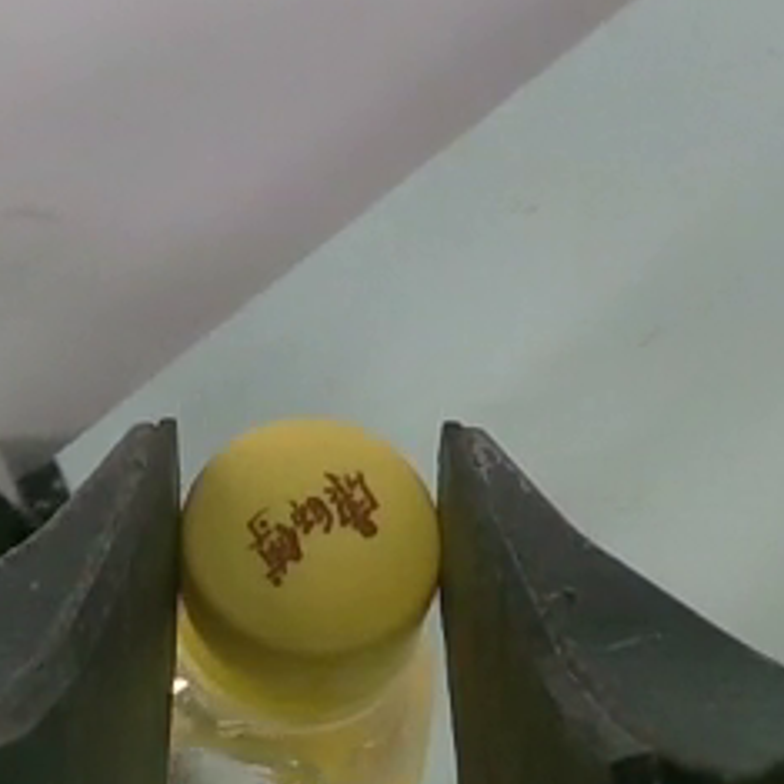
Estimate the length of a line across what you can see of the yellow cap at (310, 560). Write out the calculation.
Actual size ≈ 3.0 cm
Edge pixels: (306, 706), (315, 422)
Apparent size = √((315 - 306)² + (706 - 422)²) = 284 px
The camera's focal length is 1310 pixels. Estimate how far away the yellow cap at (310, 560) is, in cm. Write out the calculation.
Depth = focal length × actual size / apparent size = 1310 × 3.0 / 284 = 13.8 cm
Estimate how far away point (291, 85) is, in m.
0.862
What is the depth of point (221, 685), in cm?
14.0
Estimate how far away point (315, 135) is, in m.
0.887
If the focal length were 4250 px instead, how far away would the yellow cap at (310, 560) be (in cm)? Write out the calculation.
Depth = focal length × actual size / apparent size = 4250 × 3.0 / 284 = 44.9 cm
